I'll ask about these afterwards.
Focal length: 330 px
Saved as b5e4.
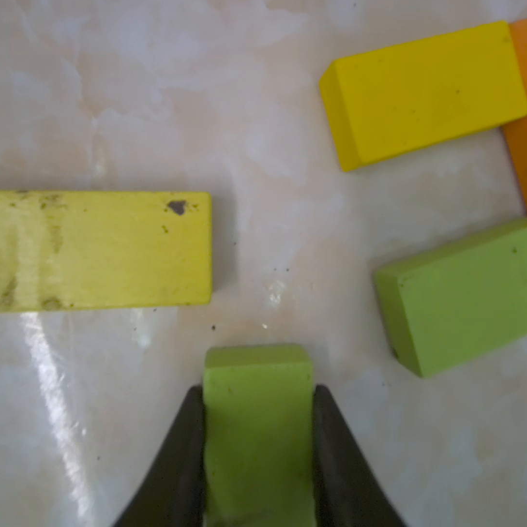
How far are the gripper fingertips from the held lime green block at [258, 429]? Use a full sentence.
Measured at the fingertips, my distance to the held lime green block at [258, 429] is 0.012 metres.
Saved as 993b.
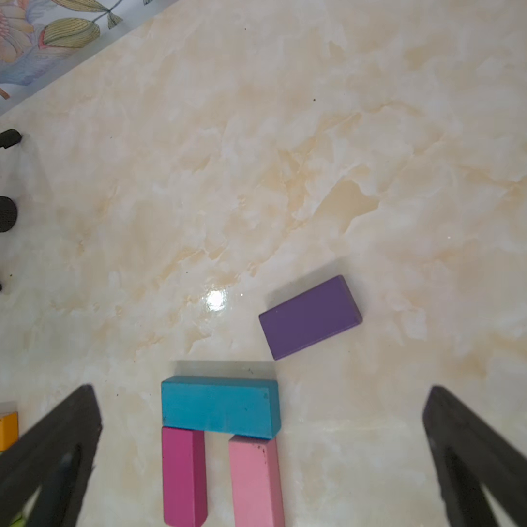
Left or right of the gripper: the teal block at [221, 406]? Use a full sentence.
Relative to my fingers, the teal block at [221, 406] is on my left.
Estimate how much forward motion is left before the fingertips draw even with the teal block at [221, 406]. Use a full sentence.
Along the gripper's pointing direction, the teal block at [221, 406] lies ahead of the fingertips by 0.084 metres.
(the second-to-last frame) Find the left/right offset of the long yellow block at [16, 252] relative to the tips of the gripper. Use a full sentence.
Measured sideways from the fingers, the position of the long yellow block at [16, 252] is 0.062 metres to the left.
